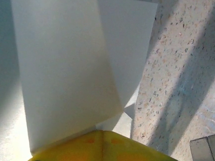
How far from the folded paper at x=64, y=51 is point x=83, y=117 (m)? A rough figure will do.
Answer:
0.03 m
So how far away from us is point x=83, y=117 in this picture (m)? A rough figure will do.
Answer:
0.08 m
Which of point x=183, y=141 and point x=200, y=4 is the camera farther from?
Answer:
point x=183, y=141
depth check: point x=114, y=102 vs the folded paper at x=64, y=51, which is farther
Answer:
point x=114, y=102
